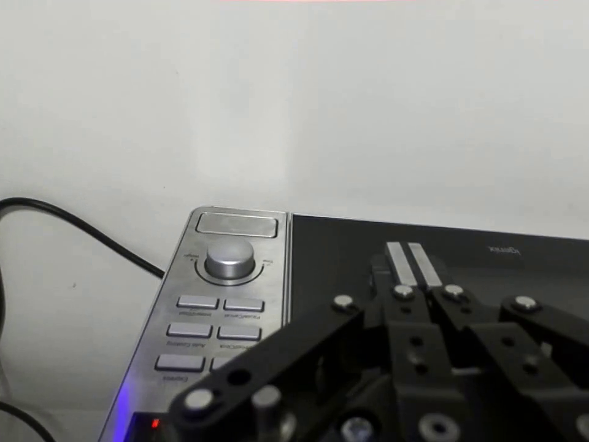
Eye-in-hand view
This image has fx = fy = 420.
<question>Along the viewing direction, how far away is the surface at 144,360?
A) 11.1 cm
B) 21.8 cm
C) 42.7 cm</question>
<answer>B</answer>
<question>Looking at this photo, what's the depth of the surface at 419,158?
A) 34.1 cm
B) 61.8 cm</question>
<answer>A</answer>
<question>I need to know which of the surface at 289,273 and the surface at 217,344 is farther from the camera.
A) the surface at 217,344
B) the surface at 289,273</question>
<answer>B</answer>
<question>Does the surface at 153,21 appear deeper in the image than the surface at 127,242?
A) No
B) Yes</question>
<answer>A</answer>
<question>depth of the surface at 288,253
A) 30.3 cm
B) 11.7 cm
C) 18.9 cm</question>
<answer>A</answer>
